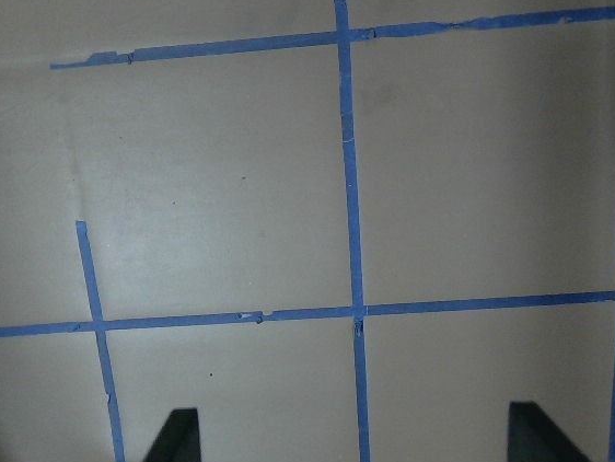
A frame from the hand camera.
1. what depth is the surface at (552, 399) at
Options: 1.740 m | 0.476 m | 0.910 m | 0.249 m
0.476 m
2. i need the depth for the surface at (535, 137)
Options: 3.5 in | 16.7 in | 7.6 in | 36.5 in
16.7 in
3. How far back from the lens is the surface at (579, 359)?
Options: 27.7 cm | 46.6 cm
46.6 cm
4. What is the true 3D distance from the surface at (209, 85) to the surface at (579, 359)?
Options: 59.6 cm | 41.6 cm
41.6 cm
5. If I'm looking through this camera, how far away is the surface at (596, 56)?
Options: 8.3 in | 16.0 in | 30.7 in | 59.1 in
16.0 in
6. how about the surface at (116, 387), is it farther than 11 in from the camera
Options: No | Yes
Yes
